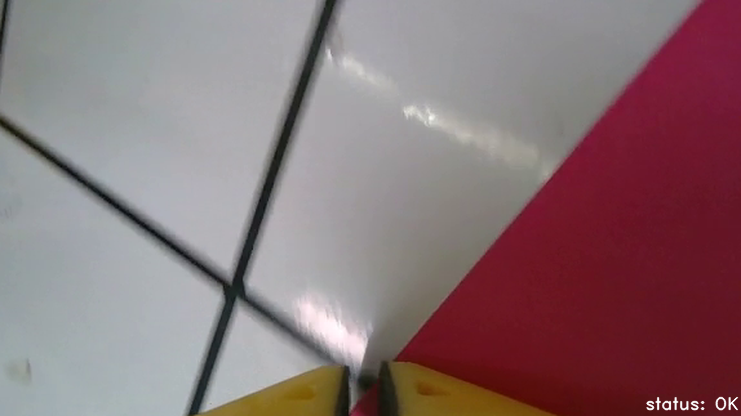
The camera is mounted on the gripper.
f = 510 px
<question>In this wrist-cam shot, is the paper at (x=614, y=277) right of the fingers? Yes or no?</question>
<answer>yes</answer>
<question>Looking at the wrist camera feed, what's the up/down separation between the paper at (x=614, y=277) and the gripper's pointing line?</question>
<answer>2.9 cm up</answer>
